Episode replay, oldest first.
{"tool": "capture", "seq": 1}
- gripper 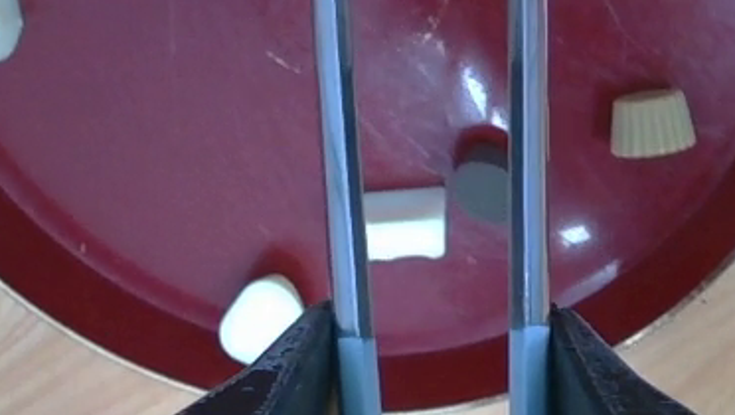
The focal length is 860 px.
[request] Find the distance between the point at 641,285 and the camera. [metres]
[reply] 0.281 m.
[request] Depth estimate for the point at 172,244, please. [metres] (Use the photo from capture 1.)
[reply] 0.309 m.
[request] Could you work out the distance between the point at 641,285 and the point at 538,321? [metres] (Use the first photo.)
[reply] 0.162 m.
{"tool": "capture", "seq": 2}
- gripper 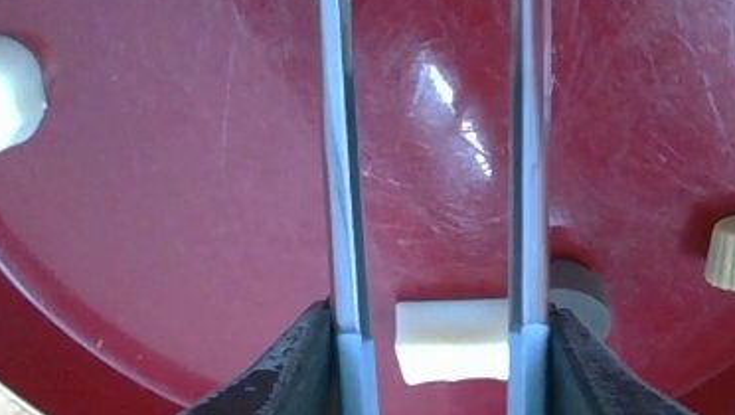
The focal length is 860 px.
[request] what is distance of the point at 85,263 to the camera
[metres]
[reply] 0.264 m.
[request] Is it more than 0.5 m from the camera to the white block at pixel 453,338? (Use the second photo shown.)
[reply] No.
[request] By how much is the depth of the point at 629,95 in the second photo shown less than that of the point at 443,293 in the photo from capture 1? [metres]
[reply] 0.080 m.
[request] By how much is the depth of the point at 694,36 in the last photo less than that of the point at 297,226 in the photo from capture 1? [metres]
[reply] 0.084 m.
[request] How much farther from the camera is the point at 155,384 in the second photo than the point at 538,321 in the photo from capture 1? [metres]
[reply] 0.150 m.
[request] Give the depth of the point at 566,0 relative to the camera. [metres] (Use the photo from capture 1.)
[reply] 0.254 m.
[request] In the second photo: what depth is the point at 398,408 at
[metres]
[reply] 0.283 m.
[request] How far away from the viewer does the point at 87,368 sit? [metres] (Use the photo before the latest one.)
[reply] 0.342 m.
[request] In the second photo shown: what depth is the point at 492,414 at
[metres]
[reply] 0.282 m.
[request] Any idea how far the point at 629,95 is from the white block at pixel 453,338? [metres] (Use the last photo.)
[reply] 0.085 m.
